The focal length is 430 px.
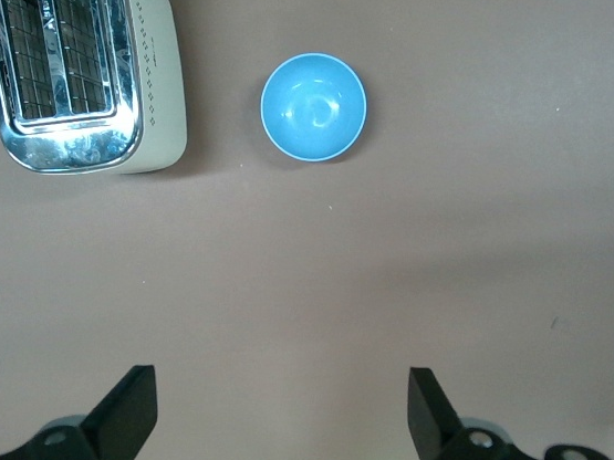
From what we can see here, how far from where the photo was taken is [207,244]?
0.625 meters

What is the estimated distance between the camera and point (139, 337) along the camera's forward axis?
64.8 centimetres

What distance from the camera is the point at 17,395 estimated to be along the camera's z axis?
0.667 m

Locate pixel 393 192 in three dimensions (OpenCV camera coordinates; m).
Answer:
(0.122, -0.052, 0.607)

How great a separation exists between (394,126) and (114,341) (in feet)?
1.713

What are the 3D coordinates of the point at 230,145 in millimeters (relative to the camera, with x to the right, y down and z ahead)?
(-107, -119, 605)

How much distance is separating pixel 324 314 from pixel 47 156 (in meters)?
0.407

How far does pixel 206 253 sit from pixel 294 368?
0.219 m

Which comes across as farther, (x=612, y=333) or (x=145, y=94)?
(x=612, y=333)

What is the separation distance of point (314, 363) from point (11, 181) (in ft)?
1.700

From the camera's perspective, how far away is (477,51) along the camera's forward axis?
57.6 cm

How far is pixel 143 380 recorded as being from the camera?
14.1 centimetres

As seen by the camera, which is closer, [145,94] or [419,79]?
[145,94]

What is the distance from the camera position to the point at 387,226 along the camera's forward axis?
0.614 metres

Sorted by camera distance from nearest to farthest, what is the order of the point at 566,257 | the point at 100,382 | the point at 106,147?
the point at 106,147 < the point at 566,257 < the point at 100,382

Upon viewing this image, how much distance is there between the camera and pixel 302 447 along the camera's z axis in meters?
0.666

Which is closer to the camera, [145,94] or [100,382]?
[145,94]

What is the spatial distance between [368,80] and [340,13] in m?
0.096

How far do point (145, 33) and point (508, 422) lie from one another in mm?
728

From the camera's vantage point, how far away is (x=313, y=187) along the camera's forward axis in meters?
0.610

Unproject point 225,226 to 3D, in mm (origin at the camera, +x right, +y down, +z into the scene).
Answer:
(-118, -6, 621)

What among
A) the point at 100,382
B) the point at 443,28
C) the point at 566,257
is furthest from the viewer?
the point at 100,382

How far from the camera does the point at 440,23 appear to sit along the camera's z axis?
573 mm
